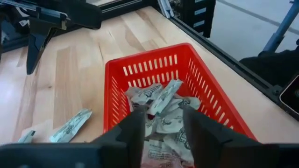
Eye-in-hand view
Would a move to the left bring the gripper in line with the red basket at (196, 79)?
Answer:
no
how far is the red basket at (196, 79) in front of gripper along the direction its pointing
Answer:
7.8 centimeters more.
